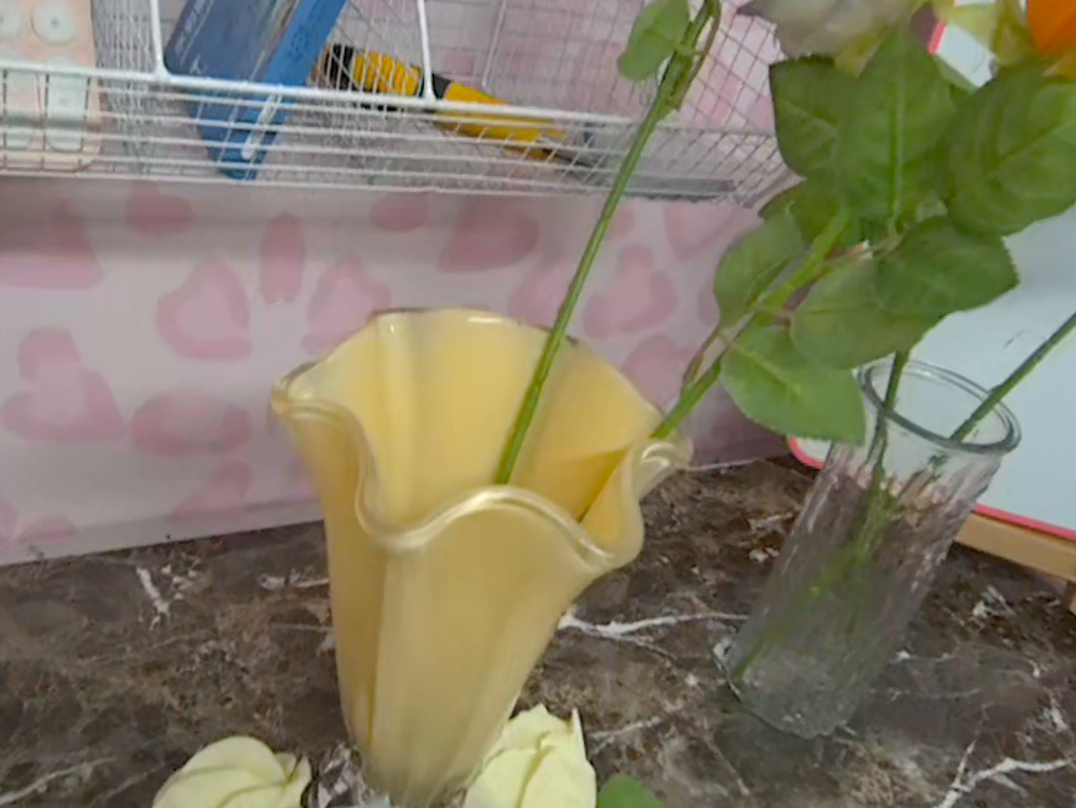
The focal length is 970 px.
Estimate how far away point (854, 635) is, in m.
0.508
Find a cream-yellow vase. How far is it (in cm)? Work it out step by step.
Position in the image: (462, 563)
Edge pixels: (275, 409), (556, 624)
Span in the image = sqrt((556 - 275)^2 + (624 - 409)^2) = 354 px
Actual span: about 12.0 cm
Distance from the camera = focal length * actual span / span in the image = 970 * 12.0 / 354 = 32.9 cm
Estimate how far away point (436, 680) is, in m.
0.365
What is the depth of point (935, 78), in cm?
28.6
